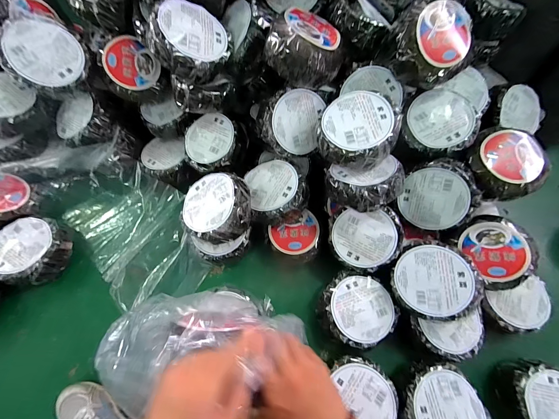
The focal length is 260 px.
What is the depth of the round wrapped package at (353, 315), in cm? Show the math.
Endpoints: (329, 283), (386, 337)
Physical span ~ 20.2 cm
Span in the image = sqrt((386 - 329)**2 + (337 - 283)**2) = 79 px
Depth = focal length * physical span / span in the image = 260 * 20.2 / 79 = 66.5 cm
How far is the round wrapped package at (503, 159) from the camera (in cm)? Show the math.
Endpoints: (466, 162), (550, 162)
Physical span ~ 20.9 cm
Span in the image = 550 - 466 = 84 px
Depth = focal length * physical span / span in the image = 260 * 20.9 / 84 = 64.7 cm
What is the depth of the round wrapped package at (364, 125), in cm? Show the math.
Endpoints: (317, 129), (400, 129)
Physical span ~ 19.5 cm
Span in the image = 400 - 317 = 83 px
Depth = focal length * physical span / span in the image = 260 * 19.5 / 83 = 61.1 cm
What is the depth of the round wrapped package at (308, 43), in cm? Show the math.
Endpoints: (296, 7), (296, 87)
Physical span ~ 19.0 cm
Span in the image = 87 - 7 = 80 px
Depth = focal length * physical span / span in the image = 260 * 19.0 / 80 = 61.8 cm
